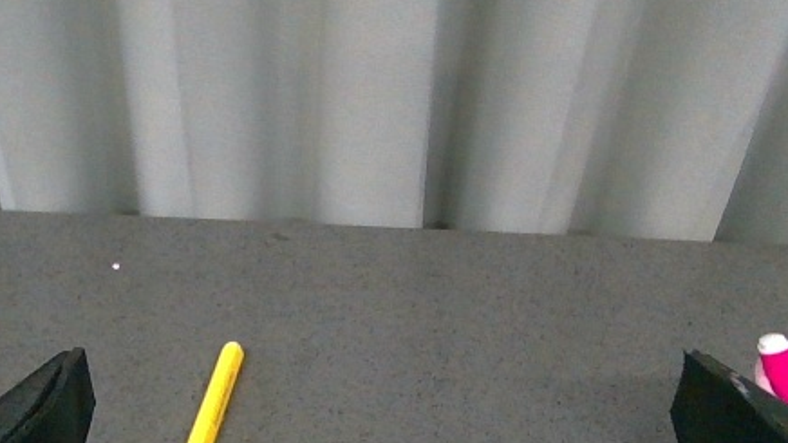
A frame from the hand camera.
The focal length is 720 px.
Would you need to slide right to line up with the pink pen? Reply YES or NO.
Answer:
YES
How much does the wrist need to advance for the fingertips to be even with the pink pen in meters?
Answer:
0.224 m
